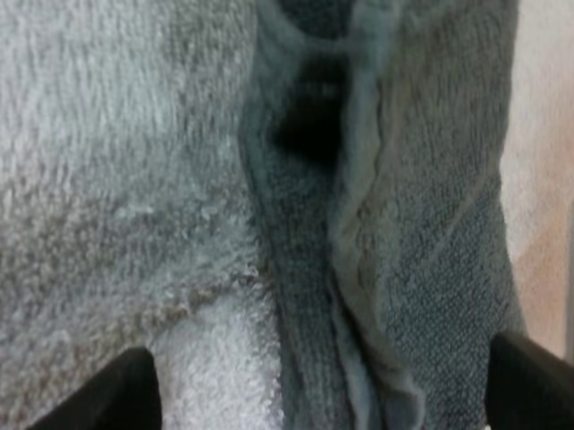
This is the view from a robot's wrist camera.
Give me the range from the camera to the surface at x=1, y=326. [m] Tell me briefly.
0.104 meters from the camera.
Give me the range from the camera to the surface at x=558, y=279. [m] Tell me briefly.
0.345 meters from the camera.
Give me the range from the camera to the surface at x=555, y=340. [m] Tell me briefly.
0.355 meters from the camera.
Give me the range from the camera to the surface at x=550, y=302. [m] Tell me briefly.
0.338 meters from the camera.
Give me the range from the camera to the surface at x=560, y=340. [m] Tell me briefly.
0.364 meters from the camera.
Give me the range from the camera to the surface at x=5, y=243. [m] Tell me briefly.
0.103 meters from the camera.
